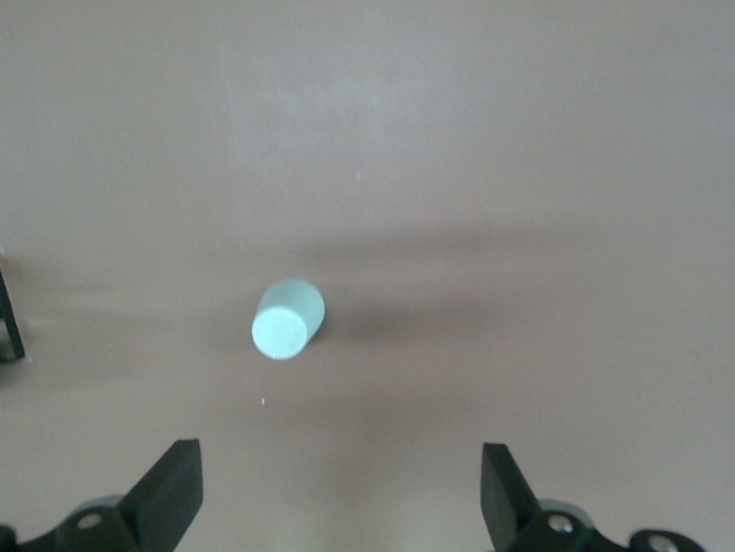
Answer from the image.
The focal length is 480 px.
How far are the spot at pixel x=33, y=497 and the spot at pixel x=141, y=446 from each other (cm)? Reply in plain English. ~17.2 cm
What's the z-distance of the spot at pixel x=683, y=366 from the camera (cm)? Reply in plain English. That's 56.9 cm.
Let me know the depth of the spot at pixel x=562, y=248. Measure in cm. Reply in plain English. Its depth is about 53.8 cm.
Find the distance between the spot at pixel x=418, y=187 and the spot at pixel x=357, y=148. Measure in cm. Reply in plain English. That's roughly 7.9 cm.
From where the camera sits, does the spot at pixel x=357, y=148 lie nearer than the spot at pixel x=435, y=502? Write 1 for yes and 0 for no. 1
